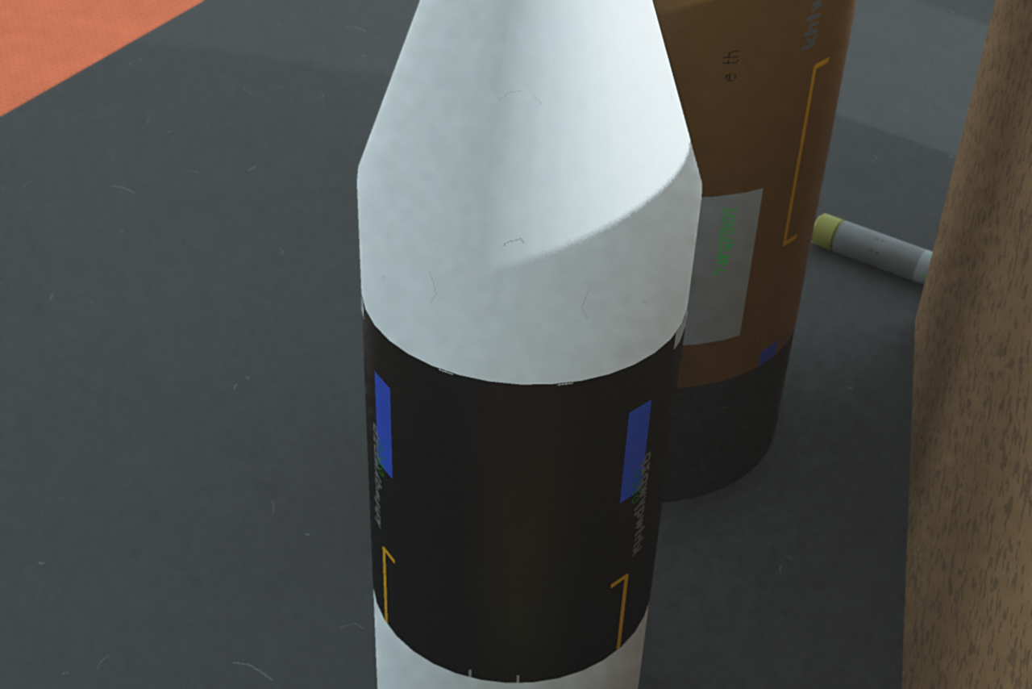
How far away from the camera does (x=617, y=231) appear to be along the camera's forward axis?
21.5 centimetres

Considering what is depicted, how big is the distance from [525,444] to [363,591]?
0.12 m

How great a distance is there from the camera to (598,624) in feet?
0.88

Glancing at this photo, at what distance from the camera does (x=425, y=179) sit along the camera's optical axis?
0.21 metres

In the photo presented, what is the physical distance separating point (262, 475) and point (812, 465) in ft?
0.51

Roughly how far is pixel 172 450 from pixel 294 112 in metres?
0.21

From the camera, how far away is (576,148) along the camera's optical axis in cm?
20.9

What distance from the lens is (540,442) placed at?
0.23 m

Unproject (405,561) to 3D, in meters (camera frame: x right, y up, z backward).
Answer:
(-0.021, -0.042, -0.264)

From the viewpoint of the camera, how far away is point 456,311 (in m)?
0.22

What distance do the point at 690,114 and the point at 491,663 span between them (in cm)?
12.8

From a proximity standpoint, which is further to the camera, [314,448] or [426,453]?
[314,448]

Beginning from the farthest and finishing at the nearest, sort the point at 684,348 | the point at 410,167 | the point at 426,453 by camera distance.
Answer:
1. the point at 684,348
2. the point at 426,453
3. the point at 410,167

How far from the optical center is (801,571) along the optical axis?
355mm

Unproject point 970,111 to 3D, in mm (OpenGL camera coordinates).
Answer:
(133, 68, -398)

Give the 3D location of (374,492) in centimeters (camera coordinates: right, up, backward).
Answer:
(-2.8, -2.9, -26.7)

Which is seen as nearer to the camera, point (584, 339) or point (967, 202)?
point (584, 339)

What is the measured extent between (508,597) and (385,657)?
0.154 feet

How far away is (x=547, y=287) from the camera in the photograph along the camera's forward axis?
0.708 ft

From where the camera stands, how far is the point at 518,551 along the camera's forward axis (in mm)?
250

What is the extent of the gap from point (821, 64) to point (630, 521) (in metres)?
0.12

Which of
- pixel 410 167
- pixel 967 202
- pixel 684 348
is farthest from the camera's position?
pixel 967 202
